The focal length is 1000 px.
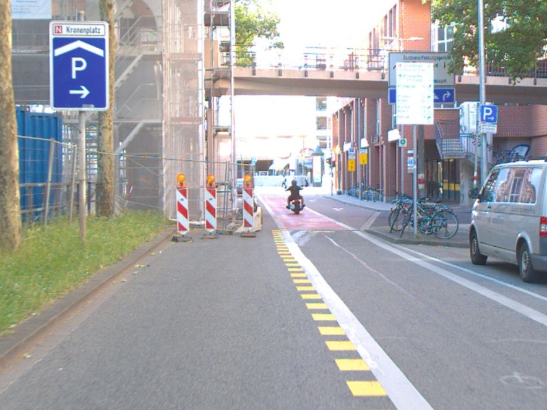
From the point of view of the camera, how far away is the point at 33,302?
10.7m

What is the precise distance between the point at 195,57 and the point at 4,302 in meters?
23.2

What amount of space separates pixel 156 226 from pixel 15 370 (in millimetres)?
19253

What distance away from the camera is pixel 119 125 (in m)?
32.8

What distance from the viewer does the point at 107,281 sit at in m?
14.2

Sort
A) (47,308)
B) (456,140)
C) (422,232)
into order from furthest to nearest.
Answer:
(456,140) → (422,232) → (47,308)

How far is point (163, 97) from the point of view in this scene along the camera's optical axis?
30709 millimetres

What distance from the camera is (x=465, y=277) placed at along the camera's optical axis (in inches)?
630

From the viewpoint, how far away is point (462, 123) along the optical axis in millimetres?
53450

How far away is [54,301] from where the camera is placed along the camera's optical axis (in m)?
11.5

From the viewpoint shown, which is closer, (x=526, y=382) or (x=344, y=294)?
(x=526, y=382)

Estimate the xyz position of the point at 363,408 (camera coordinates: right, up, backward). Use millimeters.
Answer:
(625, -1343, -6944)

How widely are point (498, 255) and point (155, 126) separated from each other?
21.6 meters

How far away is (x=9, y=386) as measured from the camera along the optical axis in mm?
7497

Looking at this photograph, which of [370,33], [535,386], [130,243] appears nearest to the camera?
[535,386]

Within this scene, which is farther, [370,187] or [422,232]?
[370,187]

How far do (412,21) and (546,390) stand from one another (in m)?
50.6

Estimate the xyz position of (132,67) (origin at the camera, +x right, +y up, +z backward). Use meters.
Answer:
(-4.32, 4.04, -30.71)

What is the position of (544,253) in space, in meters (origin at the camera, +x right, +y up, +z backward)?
(4.10, -0.70, -15.02)

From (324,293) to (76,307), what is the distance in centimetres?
367

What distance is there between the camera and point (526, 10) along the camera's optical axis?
25.8 m

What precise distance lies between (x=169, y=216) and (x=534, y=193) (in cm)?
1690

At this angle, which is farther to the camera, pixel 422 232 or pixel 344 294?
pixel 422 232
